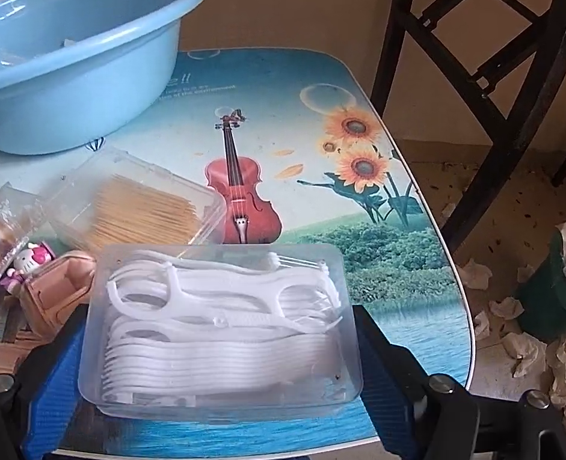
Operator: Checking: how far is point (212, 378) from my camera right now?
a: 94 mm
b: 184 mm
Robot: a
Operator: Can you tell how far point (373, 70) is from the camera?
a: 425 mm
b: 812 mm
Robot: b
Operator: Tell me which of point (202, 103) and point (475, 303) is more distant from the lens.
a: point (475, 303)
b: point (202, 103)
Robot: a
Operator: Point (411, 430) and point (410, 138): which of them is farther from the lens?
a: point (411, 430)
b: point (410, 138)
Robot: b
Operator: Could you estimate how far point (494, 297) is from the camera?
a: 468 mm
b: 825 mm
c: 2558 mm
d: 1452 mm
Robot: b
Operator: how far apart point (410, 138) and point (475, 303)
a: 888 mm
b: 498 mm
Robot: b
